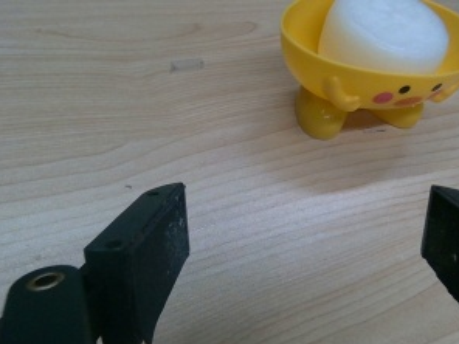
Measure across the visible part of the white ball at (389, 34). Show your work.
Physical span ≈ 6.4 cm
Edges: (322, 31), (448, 38)
Apparent span = √((448 - 322)² + (38 - 31)²) = 126 px
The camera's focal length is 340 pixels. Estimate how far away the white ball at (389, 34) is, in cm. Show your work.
Distance = focal length × physical span / apparent span = 340 × 6.4 / 126 = 17.3 cm
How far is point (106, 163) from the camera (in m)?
0.165
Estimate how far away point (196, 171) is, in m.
0.173
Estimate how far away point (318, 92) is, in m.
0.175
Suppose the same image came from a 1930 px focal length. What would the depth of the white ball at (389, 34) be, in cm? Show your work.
Distance = focal length × physical span / apparent span = 1930 × 6.4 / 126 = 98.0 cm
